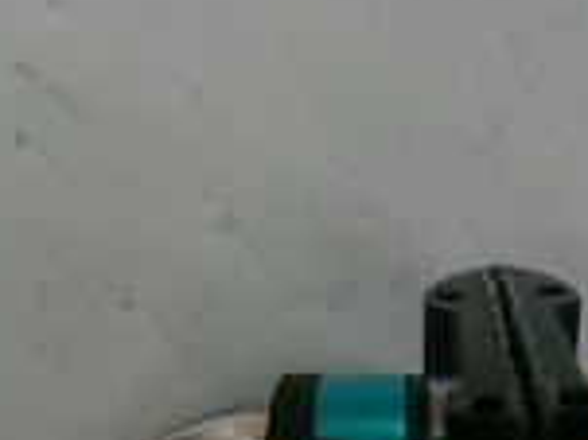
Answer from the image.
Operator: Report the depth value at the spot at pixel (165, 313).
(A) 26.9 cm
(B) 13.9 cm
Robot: (B)
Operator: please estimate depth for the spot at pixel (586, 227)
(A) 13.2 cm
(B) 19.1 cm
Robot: (A)
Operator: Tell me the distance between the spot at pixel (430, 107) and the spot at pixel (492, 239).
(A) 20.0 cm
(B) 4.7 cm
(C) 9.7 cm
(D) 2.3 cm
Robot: (D)
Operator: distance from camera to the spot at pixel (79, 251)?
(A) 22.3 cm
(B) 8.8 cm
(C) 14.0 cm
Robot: (C)
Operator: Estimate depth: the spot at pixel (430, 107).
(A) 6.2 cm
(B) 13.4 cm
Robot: (B)
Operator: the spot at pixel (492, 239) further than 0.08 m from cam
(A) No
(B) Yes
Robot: (B)
